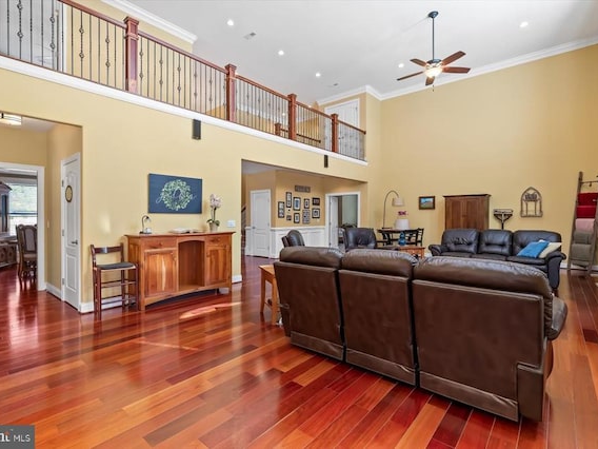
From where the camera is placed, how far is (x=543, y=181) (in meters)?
7.32

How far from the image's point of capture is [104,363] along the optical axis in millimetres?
2710

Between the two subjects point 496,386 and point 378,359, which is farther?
point 378,359

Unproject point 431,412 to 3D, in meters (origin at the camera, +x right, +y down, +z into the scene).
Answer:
(0.82, 1.17, 2.02)

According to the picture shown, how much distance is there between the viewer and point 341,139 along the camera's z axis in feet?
29.7

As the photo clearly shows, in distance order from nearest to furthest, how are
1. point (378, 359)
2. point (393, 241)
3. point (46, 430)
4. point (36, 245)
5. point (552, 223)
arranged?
point (46, 430) < point (378, 359) < point (36, 245) < point (552, 223) < point (393, 241)

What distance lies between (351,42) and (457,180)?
4.35 meters

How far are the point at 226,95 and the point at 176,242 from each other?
2.86 metres

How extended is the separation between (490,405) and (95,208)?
180 inches

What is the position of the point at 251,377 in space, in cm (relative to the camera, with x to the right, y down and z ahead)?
(-36, 116, 246)

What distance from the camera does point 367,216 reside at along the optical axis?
947 centimetres

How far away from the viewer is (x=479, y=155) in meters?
8.13

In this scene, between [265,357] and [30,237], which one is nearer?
[265,357]

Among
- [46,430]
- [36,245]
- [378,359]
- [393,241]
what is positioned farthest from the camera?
[393,241]

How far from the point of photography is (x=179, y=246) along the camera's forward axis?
518cm

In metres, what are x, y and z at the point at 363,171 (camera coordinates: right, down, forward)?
(1.85, -1.52, 9.25)

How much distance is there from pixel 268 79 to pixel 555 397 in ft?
29.3

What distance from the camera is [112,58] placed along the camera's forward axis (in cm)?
579

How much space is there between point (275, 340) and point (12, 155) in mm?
5165

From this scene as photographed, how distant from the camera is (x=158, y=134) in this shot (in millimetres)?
4758

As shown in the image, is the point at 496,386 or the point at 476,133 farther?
the point at 476,133

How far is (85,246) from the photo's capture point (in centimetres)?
412

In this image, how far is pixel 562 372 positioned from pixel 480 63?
7692mm
